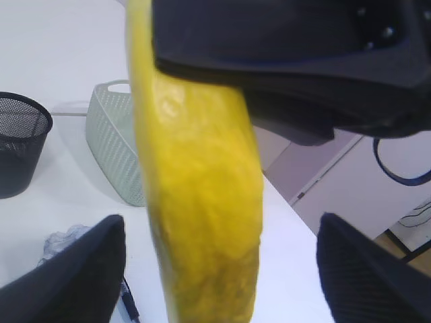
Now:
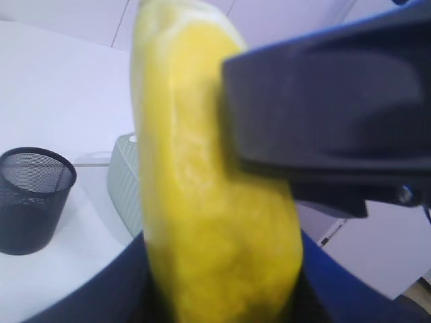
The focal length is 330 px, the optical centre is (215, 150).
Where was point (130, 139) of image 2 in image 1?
[109, 89]
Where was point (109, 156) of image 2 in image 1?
[87, 106]
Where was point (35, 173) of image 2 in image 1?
[10, 119]
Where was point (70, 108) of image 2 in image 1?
[45, 54]
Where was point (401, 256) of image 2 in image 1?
[371, 210]
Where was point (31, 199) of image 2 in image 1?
[8, 145]
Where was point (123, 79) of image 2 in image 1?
[101, 26]
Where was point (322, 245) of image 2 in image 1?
[298, 199]
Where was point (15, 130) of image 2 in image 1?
out of view
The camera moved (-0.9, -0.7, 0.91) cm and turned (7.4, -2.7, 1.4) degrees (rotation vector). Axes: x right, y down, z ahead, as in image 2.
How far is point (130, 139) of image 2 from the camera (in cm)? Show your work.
Match in image 1: (109, 89)
Lens distortion: small
Without the rotation = (109, 89) rotated by (-7.4, 2.7, -1.4) degrees = (126, 135)
Parallax in x = 126 - 130 = -4 px, too small to triangulate
Estimated depth ≈ 57.1 cm
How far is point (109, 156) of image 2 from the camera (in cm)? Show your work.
Match in image 1: (87, 106)
Lens distortion: small
Without the rotation = (87, 106) rotated by (-7.4, 2.7, -1.4) degrees = (105, 152)
Parallax in x = 105 - 109 = -4 px, too small to triangulate
Estimated depth ≈ 63.0 cm
